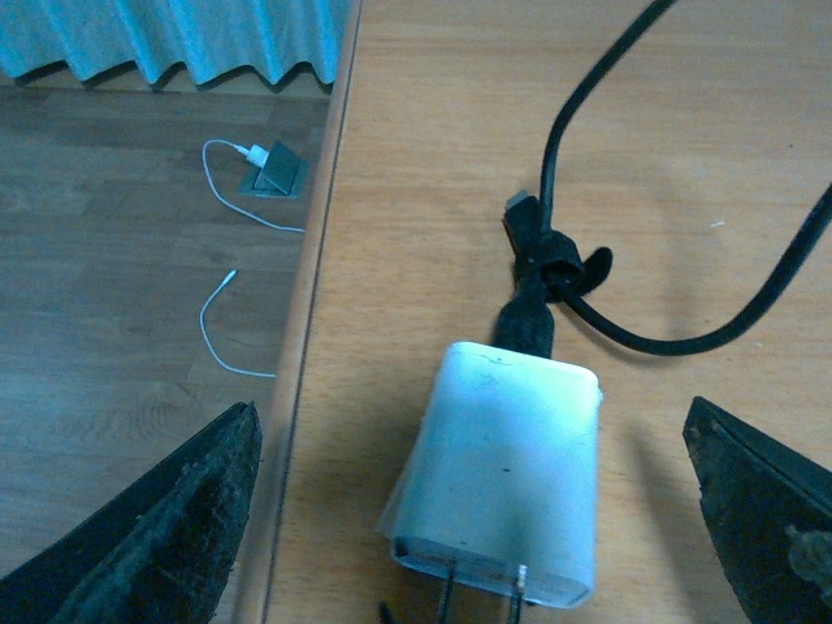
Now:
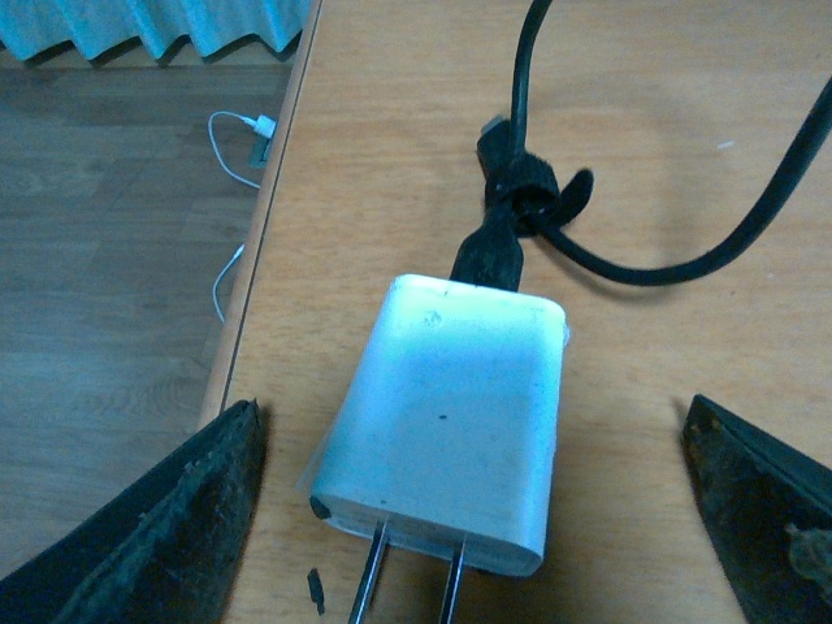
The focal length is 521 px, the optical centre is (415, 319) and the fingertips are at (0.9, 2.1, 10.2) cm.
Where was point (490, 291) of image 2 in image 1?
[536, 359]
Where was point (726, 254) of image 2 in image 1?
[732, 331]
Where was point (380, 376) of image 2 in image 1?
[448, 432]
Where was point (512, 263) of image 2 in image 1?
[546, 331]
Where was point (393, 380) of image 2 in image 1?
[460, 436]
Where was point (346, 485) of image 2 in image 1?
[428, 528]
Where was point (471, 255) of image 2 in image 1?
[511, 322]
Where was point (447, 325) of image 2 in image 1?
[503, 389]
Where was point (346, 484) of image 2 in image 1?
[428, 527]
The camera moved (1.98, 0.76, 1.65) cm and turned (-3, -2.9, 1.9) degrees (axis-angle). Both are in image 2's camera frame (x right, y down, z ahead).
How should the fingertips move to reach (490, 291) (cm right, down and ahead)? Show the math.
Match in image 1: (536, 359)
Lens distortion: small
Without the rotation = (536, 359) rotated by (3, 2.9, -1.9) degrees = (565, 327)
Shift in x = 565 - 490 = 75 px
Pixels from centre = 565 - 415 = 150 px
Depth = (focal length · move right - pixels from centre · move ahead) / shift = (521 · 1.98 - 150 · 1.65) / 75 = (1031.58 - 247.5) / 75 = 784.08 / 75 = 10.5 cm
Right of the camera = (x - centre x) · depth / focal length = (490 - 415) · 10.5 / 521 = 1.5 cm
Down from the camera = (y - centre y) · depth / focal length = (291 - 319) · 10.5 / 521 = -0.6 cm
Offset = (right, down, depth) - fingertips = (1.5, -0.6, 10.5) - (0.9, 2.1, 10.2) = (0.6, -2.7, 0.3) cm
Between the fingers? no
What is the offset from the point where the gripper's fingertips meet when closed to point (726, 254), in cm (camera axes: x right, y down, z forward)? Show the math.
Match in image 1: (732, 331)
Lens distortion: small
Without the rotation = (732, 331) rotated by (3, 2.9, -1.9) degrees = (769, 292)
Shift in x = 769 - 726 = 43 px
Pixels from centre = 769 - 415 = 354 px
Depth = (focal length · move right - pixels from centre · move ahead) / shift = (521 · 1.98 - 354 · 1.65) / 43 = (1031.58 - 584.1) / 43 = 447.48 / 43 = 10.4 cm
Right of the camera = (x - centre x) · depth / focal length = (726 - 415) · 10.4 / 521 = 6.2 cm
Down from the camera = (y - centre y) · depth / focal length = (254 - 319) · 10.4 / 521 = -1.3 cm
Offset = (right, down, depth) - fingertips = (6.2, -1.3, 10.4) - (0.9, 2.1, 10.2) = (5.3, -3.4, 0.2) cm
Between the fingers? no
